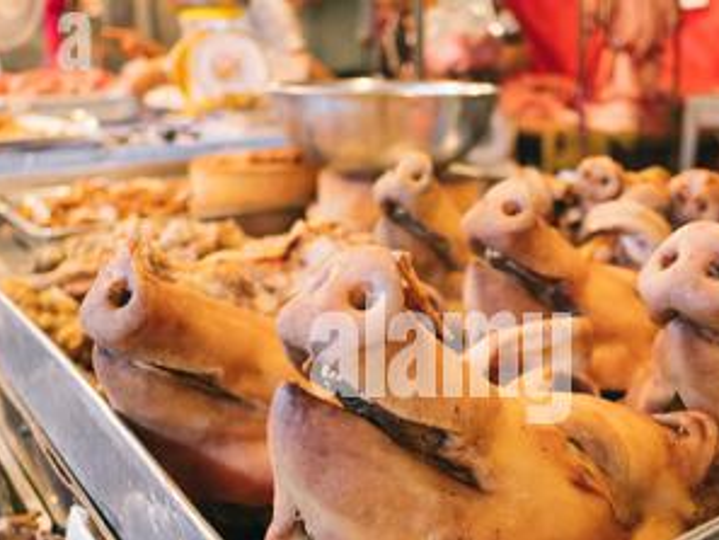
Longest visible extent of the metal bowl located at (383, 119) (cm)? Answer in JSON.
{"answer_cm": 29}
camera to the stainless steel tray located at (35, 228) distance pls
(Unit: cm) Answer in JSON.
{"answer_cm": 198}
Give me the range from the camera to the metal bowl located at (383, 119). (Unit: cm) Answer in JSON.
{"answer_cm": 193}
